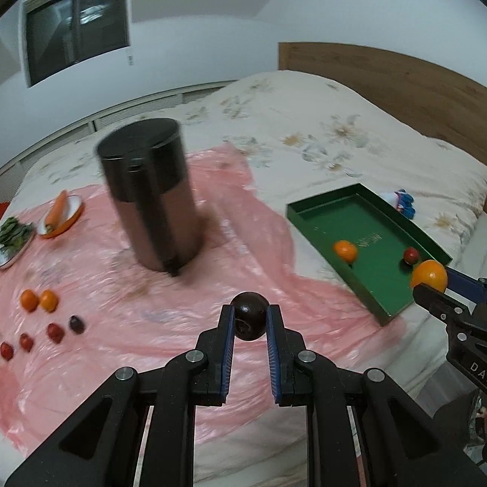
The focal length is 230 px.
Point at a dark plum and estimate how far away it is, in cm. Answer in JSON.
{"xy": [250, 315], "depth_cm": 11.4}
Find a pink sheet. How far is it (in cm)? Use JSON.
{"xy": [135, 322], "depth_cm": 29.9}
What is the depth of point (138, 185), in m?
0.214
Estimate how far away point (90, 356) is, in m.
0.252
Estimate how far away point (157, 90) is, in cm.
150.6
